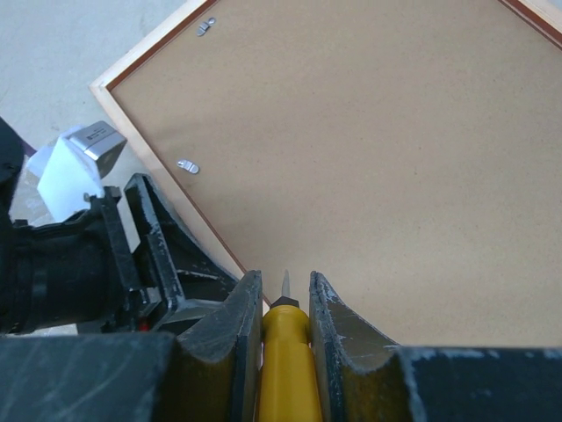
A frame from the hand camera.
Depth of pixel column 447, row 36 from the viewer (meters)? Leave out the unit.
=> 0.316
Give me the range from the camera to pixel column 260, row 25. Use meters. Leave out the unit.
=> 0.353
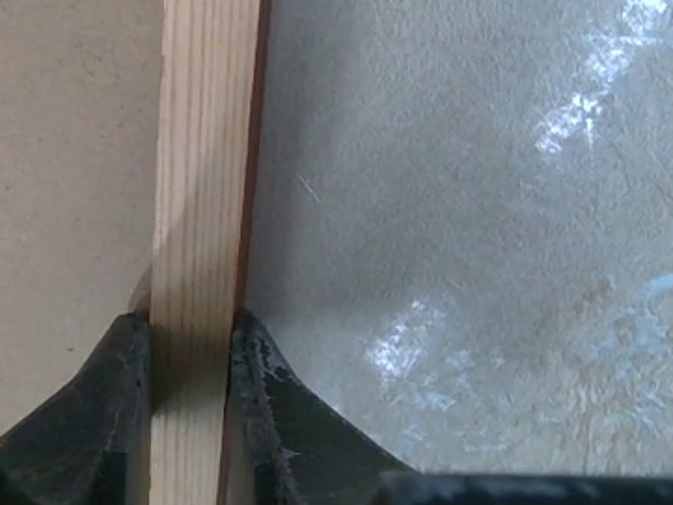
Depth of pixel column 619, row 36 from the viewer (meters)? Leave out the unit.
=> 0.134
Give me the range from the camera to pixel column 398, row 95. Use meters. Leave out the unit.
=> 0.136
